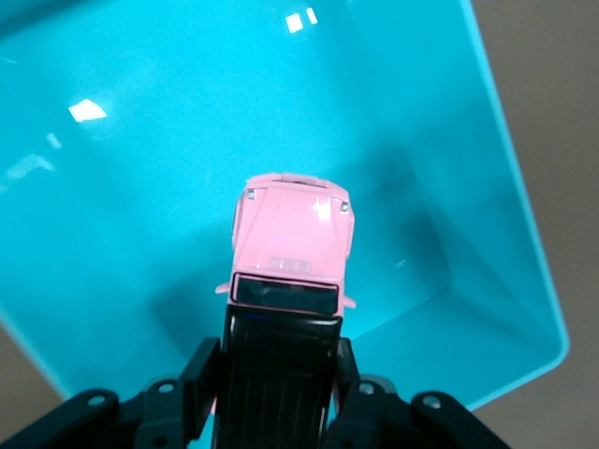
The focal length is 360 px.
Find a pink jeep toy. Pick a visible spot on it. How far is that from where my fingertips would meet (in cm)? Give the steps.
Where the fingertips would meet: pixel (278, 357), depth ≈ 16.4 cm
Pink jeep toy: pixel (294, 219), depth ≈ 14.7 cm
Forward = object depth - fingertip depth = 14.7 - 16.4 = -1.7 cm
Right of the fingertips ≈ 0.8 cm
Down from the fingertips ≈ -6.2 cm
Straight-line distance = √(forward² + right² + down²) = √((-1.7)² + 0.8² + (-6.2)²) = 6.5 cm
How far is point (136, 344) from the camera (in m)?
0.233
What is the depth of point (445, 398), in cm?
10.8
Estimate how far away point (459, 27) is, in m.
0.177
